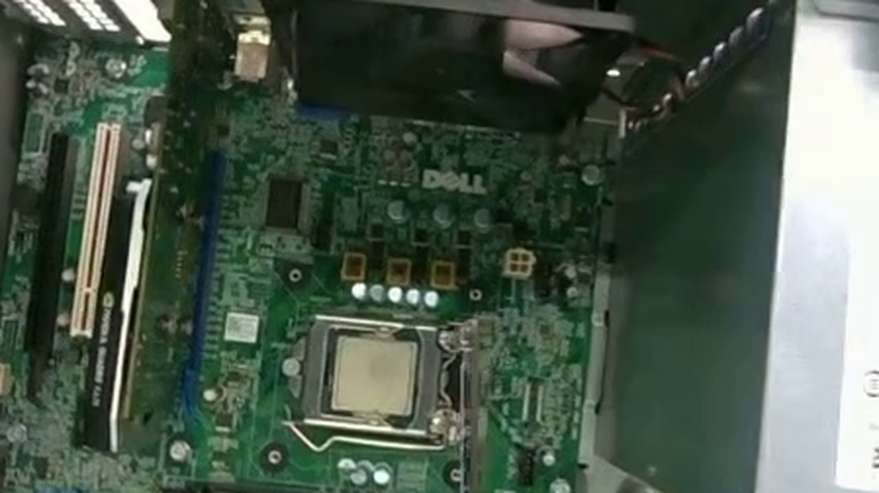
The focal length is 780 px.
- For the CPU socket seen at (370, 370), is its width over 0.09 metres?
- no
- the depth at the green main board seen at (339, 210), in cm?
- 32.4 centimetres
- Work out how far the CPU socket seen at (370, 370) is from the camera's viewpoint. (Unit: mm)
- 316 millimetres
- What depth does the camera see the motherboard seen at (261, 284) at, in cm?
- 32.2 centimetres
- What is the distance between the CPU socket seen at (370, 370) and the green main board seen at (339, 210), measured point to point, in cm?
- 6.8 centimetres
